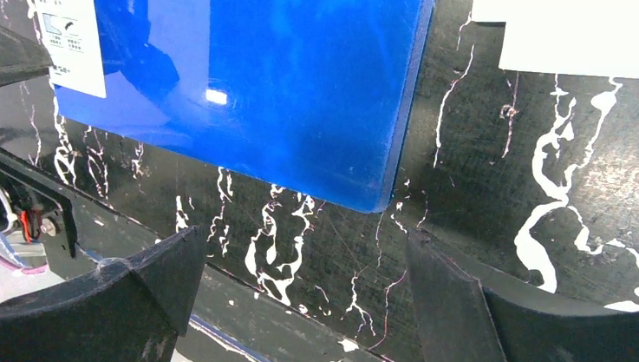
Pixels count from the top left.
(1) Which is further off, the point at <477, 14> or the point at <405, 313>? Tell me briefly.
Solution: The point at <405, 313> is the more distant one.
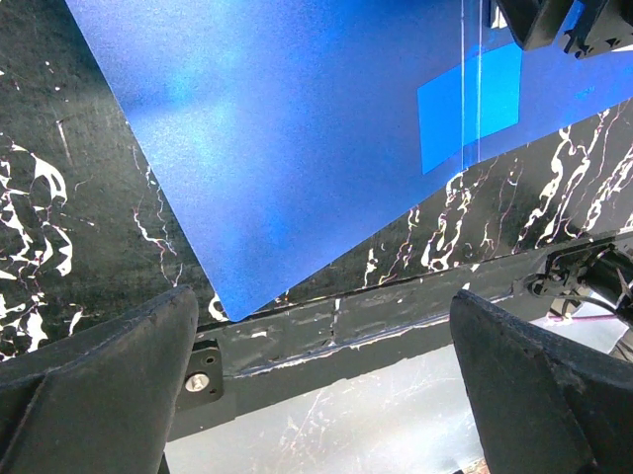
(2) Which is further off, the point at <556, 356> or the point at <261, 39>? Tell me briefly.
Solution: The point at <261, 39> is the more distant one.
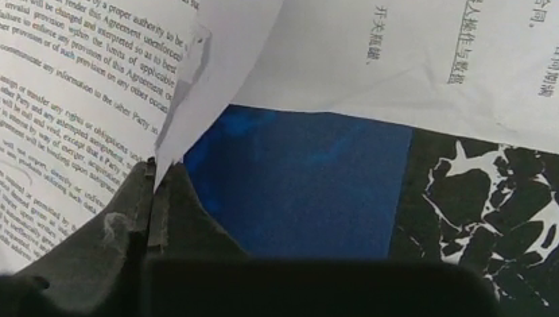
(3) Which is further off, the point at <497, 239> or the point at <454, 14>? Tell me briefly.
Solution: The point at <497, 239> is the more distant one.
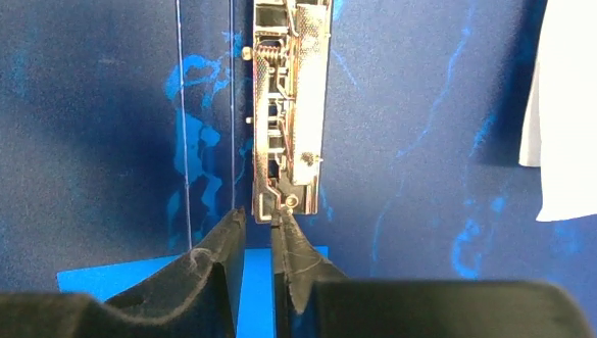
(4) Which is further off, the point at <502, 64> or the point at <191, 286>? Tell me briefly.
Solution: The point at <502, 64> is the more distant one.
